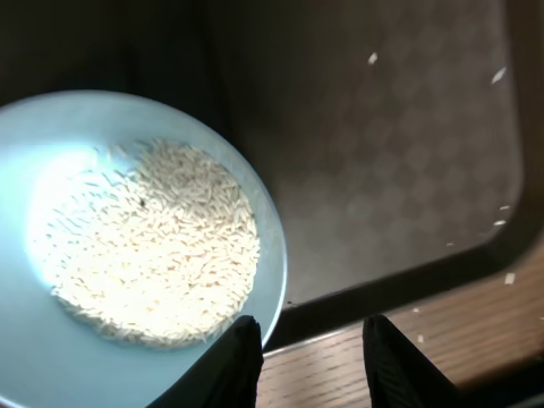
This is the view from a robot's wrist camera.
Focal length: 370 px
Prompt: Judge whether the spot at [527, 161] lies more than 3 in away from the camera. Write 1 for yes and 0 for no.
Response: 1

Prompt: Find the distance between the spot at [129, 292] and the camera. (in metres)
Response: 0.169 m

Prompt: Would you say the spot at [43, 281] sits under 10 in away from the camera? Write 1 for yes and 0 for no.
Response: 1

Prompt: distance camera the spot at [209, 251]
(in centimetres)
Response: 16.3 cm

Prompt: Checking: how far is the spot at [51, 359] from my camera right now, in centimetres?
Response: 15.7 cm

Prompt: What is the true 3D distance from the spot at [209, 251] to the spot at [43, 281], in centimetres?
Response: 7.4 cm

